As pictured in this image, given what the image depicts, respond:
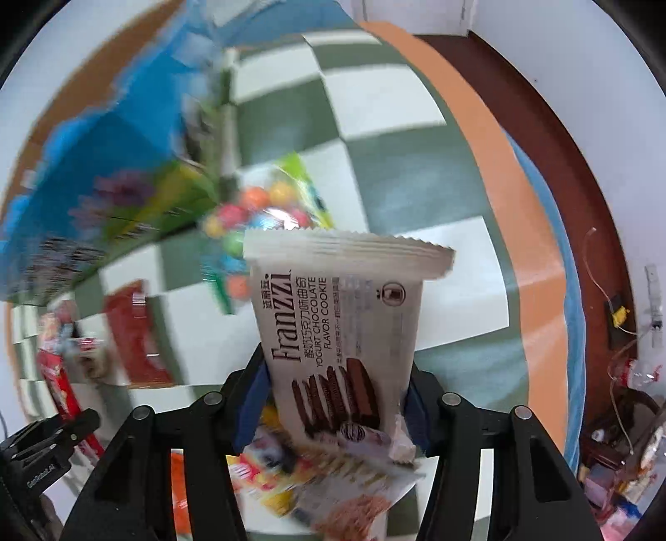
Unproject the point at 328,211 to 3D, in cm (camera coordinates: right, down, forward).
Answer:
(-0.3, -4.7, 16.6)

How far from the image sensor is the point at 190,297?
173mm

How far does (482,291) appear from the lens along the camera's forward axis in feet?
0.48

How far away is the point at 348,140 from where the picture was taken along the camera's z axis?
0.17 m

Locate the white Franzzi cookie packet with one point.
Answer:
(346, 333)

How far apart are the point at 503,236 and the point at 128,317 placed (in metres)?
0.31

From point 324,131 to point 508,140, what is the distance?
156mm

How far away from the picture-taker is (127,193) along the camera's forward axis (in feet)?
0.40

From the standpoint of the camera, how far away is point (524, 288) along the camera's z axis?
14.1cm

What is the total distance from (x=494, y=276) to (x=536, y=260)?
4.2cm

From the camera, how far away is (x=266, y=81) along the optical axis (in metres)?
0.18

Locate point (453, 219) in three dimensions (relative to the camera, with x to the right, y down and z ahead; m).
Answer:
(0.079, -0.041, 0.152)

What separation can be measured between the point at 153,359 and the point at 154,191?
139 mm

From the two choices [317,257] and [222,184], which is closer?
[317,257]

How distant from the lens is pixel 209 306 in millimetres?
171

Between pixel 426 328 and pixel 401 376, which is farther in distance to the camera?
pixel 426 328

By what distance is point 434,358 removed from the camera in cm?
14.8

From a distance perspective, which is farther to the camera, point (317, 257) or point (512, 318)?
point (512, 318)
